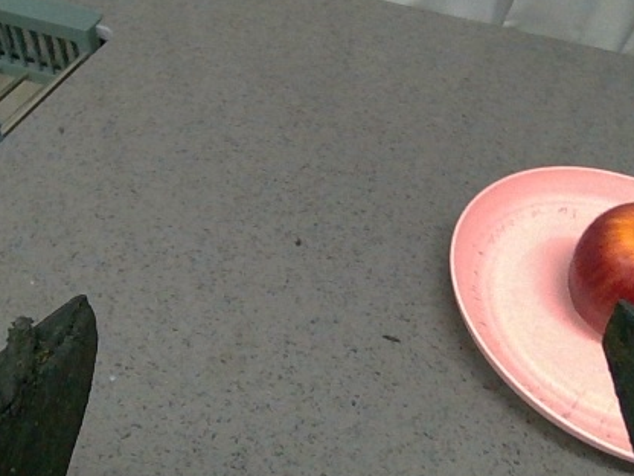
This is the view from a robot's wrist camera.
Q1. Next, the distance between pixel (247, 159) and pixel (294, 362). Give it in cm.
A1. 18.6 centimeters.

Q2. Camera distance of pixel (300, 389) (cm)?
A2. 35.4 centimeters.

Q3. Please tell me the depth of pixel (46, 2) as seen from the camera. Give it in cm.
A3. 62.3 centimeters.

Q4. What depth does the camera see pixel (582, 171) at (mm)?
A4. 462 millimeters.

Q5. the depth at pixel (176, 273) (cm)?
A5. 40.2 centimeters.

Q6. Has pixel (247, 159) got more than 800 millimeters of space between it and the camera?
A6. No.

